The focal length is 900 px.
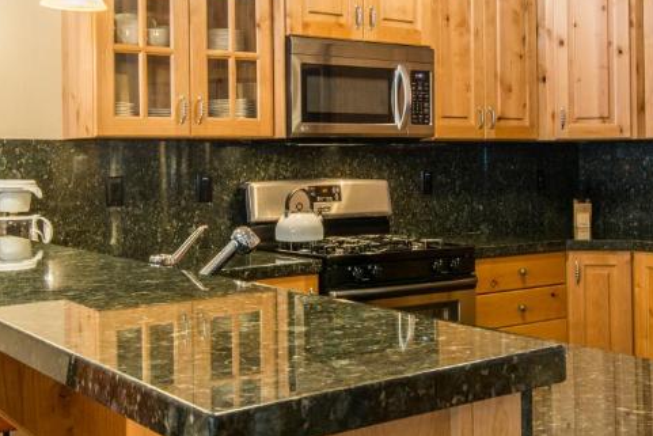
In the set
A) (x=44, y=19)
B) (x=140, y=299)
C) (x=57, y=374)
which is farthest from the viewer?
(x=44, y=19)

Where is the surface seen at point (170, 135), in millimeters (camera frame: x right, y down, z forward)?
(-558, -298, 3222)

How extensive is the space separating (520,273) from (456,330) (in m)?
2.92

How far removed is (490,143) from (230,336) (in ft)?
11.9

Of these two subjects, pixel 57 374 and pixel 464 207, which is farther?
pixel 464 207

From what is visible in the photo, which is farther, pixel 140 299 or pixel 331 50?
pixel 331 50

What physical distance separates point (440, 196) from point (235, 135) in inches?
54.0

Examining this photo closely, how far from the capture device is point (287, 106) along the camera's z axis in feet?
11.3

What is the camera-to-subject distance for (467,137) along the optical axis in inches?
159

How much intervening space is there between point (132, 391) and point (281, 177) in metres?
3.05

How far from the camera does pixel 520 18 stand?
4212 mm

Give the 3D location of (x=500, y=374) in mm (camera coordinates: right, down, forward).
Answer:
(176, 157, 926)

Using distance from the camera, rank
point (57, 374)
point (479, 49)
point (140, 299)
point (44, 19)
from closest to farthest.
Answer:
point (57, 374)
point (140, 299)
point (44, 19)
point (479, 49)

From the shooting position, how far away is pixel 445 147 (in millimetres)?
4398

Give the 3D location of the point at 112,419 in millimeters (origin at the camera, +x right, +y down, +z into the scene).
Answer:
(-385, 359, 1666)

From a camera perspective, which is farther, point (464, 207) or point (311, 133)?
point (464, 207)

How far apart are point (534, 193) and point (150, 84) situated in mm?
2311

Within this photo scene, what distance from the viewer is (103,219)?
341 centimetres

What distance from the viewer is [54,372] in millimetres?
970

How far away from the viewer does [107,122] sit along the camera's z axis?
310cm

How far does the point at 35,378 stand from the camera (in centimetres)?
153

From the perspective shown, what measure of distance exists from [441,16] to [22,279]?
2.79 metres

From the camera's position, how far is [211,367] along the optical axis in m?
0.89
